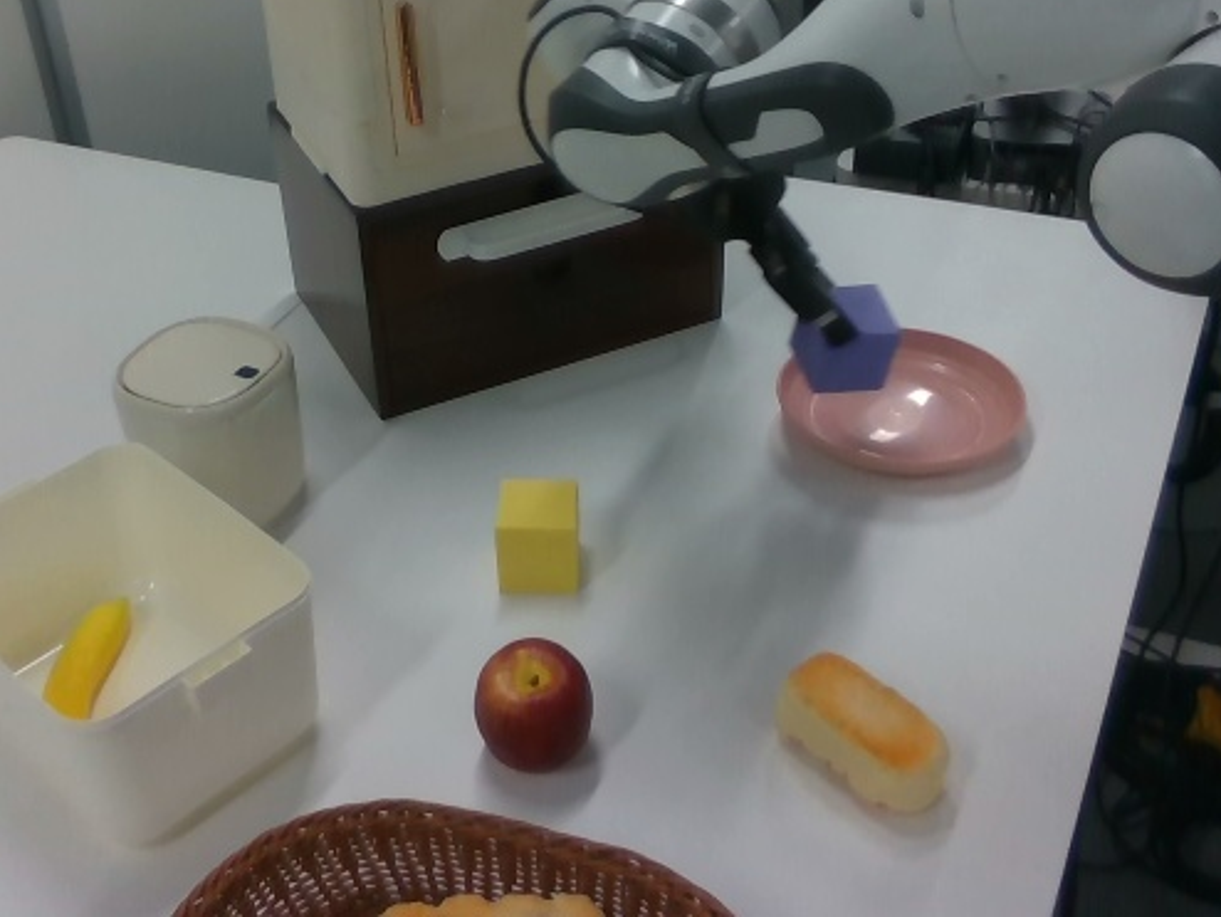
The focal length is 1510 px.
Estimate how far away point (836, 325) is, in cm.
114.3
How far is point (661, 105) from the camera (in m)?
0.91
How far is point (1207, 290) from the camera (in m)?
0.67
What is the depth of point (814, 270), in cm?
113.2
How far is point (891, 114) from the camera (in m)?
0.82
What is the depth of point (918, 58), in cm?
79.3
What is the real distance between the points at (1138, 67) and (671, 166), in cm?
28.4
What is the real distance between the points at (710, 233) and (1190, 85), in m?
0.50
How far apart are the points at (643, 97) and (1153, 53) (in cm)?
30.1
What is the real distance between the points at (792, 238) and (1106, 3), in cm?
44.2
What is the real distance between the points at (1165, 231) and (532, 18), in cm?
50.6
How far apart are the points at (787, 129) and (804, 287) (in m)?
0.27
